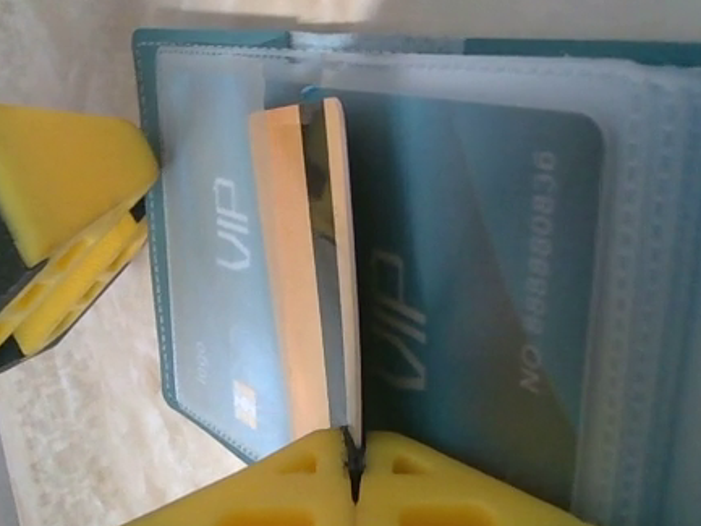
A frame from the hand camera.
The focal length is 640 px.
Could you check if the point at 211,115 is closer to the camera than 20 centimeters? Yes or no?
Yes.
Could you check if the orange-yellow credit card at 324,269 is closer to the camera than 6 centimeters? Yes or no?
No.
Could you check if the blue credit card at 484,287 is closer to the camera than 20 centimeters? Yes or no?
Yes.
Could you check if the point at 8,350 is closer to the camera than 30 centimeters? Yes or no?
Yes.
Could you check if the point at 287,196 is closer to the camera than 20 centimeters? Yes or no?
Yes.
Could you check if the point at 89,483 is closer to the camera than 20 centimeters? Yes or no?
No.
